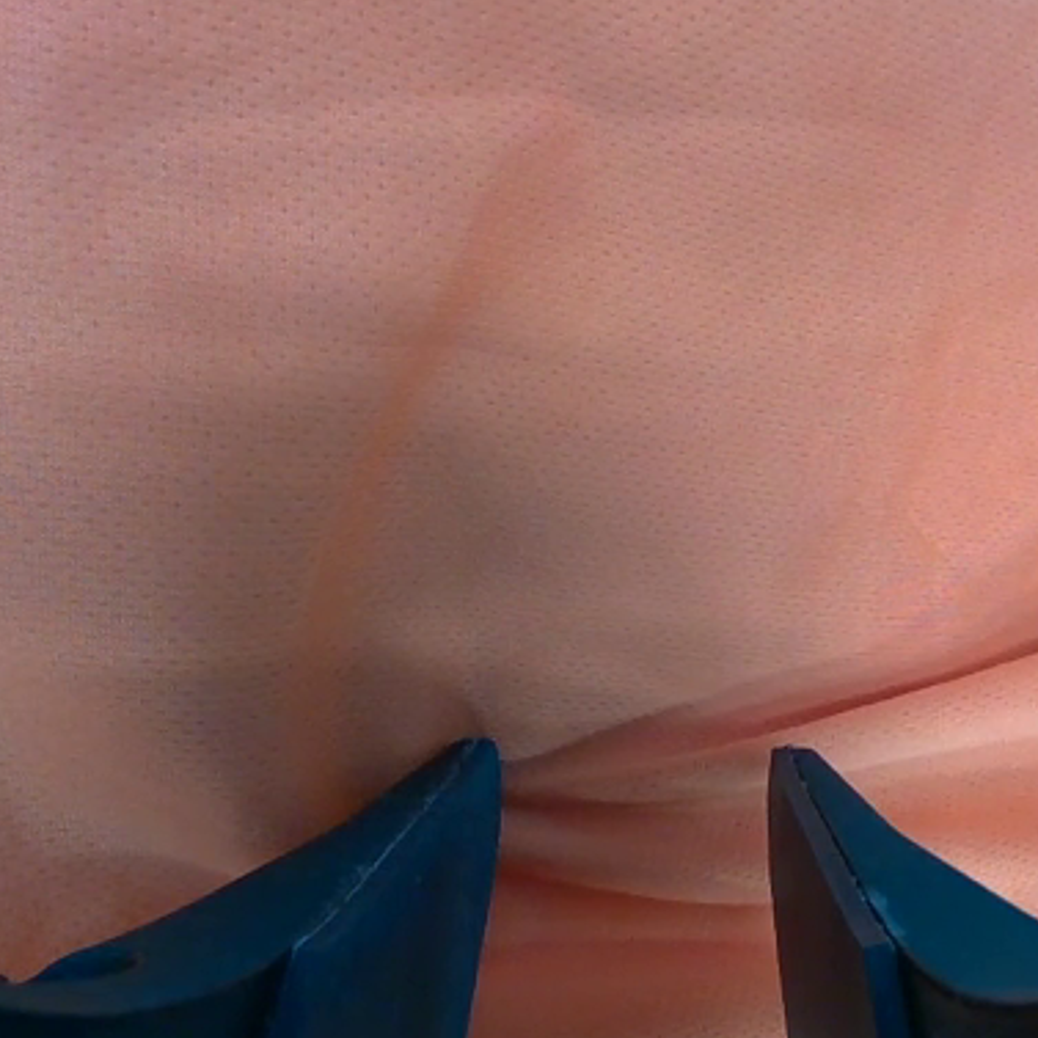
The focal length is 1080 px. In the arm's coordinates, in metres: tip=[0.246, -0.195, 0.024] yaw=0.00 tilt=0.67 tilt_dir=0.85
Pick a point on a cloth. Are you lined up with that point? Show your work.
Cloth: at (998, 386)
Spot straight below the gripper: (619, 759)
Offset right in the image ≈ 0.061 m
Offset up in the image ≈ 0.047 m
Image right, in the arm's axes = (cos(yaw), sin(yaw)) = (cos(0.00), sin(0.00)) = (1.000, 0.000)
Image up, in the arm's axes = (-sin(yaw), cos(yaw)) = (0.000, 1.000)
Move = offset right × image right + offset up × image up = 0.061 × (1.000, 0.000) + 0.047 × (0.000, 1.000) = (0.061, 0.047) m
Target = tip + move = (0.246, -0.195) + (0.061, 0.047) = (0.307, -0.148) m
Distance to move = √(0.061² + 0.047²) = 0.077 m
Lined up (within 0.02 m)? 0.077 ≥ 0.02, so no
